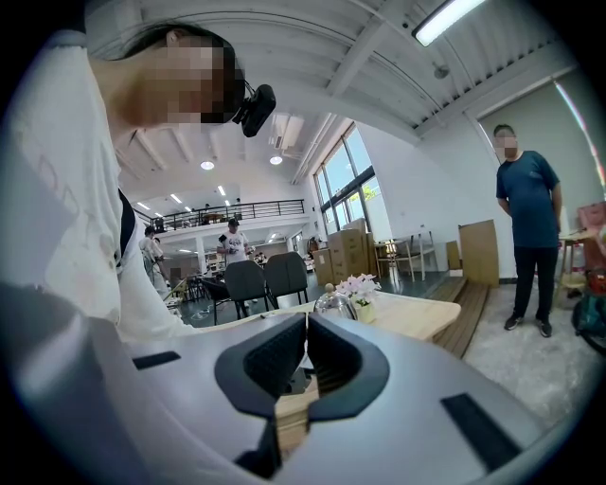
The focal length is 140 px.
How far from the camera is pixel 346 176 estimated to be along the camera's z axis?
471.7 centimetres

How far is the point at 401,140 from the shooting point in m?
2.318

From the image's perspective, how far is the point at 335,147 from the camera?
187.92 inches

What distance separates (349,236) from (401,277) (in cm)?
132.1

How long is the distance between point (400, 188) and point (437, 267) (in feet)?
5.891

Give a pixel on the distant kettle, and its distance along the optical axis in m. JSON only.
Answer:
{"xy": [333, 304], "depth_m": 0.379}

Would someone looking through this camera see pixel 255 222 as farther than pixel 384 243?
Yes

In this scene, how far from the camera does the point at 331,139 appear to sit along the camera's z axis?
4.434 metres

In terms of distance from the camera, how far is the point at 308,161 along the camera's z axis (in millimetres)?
5709

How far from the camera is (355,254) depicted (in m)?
2.659

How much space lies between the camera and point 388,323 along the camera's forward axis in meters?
0.479

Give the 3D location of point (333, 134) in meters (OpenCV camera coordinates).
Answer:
(0.971, -3.698, 4.177)

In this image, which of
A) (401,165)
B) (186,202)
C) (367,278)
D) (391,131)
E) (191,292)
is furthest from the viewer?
(186,202)

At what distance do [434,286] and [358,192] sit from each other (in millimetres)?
3499

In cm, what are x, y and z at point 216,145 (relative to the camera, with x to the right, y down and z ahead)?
(-365.1, -395.3, 464.3)

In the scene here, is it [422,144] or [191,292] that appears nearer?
[422,144]

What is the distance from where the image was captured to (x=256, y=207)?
625.1cm

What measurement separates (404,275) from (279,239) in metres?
5.288
